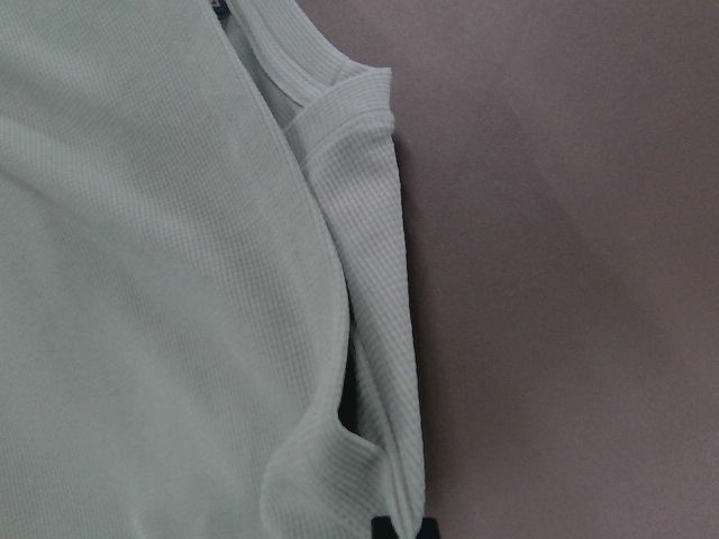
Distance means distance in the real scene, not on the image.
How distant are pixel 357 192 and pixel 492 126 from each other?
0.061 m

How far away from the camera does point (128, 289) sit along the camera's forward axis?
237mm

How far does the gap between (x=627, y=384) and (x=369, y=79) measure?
0.518ft

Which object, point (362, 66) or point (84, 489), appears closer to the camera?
point (362, 66)

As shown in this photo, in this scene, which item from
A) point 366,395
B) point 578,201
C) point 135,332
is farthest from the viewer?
point 135,332

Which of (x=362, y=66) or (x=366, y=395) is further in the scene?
(x=362, y=66)

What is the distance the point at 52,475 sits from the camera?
9.80 inches

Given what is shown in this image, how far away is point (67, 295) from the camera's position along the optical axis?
0.810 feet

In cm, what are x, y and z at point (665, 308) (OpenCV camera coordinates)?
(11.6, 1.5, 19.7)

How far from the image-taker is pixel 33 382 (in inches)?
9.90

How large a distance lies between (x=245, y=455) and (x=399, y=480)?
0.259 ft

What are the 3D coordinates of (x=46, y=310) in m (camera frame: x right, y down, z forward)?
(-0.151, 0.021, 0.249)

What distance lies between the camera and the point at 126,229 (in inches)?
8.82

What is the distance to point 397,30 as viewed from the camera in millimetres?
215

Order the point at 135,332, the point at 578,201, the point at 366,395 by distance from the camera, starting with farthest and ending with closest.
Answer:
the point at 135,332
the point at 578,201
the point at 366,395

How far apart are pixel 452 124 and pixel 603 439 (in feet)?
0.458

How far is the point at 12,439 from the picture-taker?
0.251 metres

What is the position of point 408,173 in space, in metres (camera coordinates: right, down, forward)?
(0.020, -0.039, 0.217)

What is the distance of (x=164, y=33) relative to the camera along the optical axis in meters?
0.228

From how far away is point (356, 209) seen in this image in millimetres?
201

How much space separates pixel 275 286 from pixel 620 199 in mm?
138

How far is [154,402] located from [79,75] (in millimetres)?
152

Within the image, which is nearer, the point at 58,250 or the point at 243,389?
the point at 243,389
